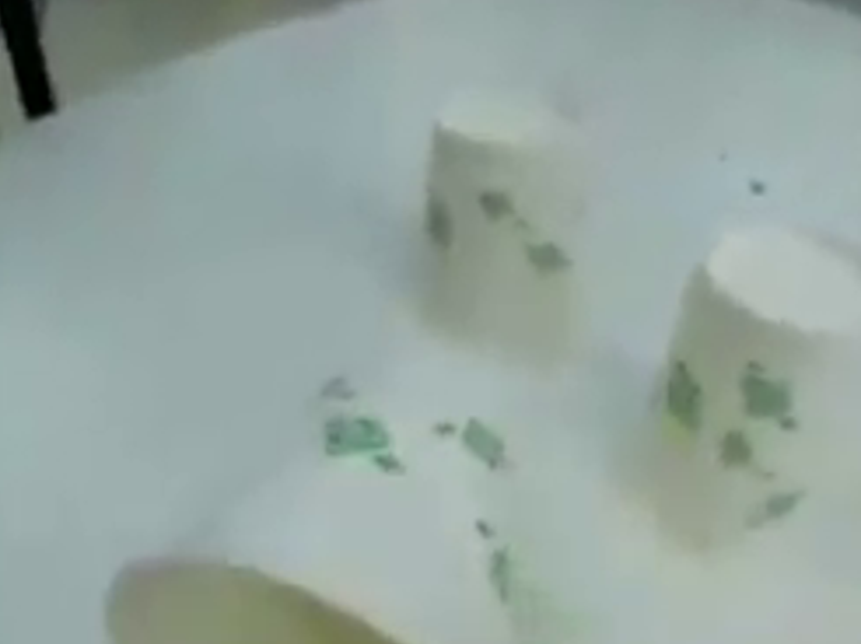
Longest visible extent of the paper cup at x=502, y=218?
3.7 inches
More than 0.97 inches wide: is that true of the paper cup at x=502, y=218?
yes
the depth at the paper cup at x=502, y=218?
9.7 inches
